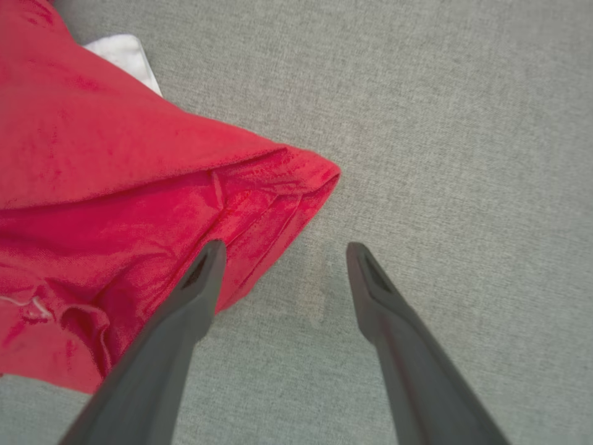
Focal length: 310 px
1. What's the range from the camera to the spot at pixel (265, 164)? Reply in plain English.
Roughly 0.144m.
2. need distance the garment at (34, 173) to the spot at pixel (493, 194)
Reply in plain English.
0.223m
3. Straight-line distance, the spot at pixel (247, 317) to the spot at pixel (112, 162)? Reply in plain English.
~0.099m
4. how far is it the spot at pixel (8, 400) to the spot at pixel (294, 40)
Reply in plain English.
Somewhere around 0.255m.
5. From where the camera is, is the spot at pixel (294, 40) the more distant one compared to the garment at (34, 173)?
Yes.
